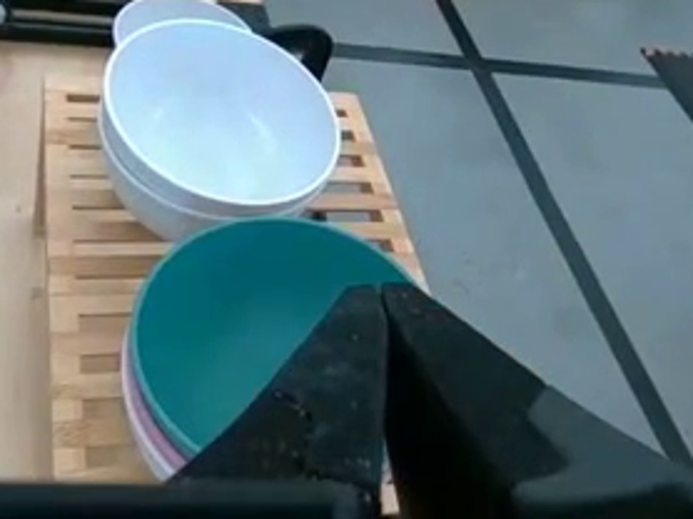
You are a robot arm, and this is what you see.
For a person standing where the camera is and facing the same way, which hand, right or left, is nearer to the white bowl at pixel (223, 135)?
Answer:
left
Which half of the picture would contain the white bowl at pixel (223, 135), left or right, after a flip that keeps the left and right edges where they are?
Answer:
left
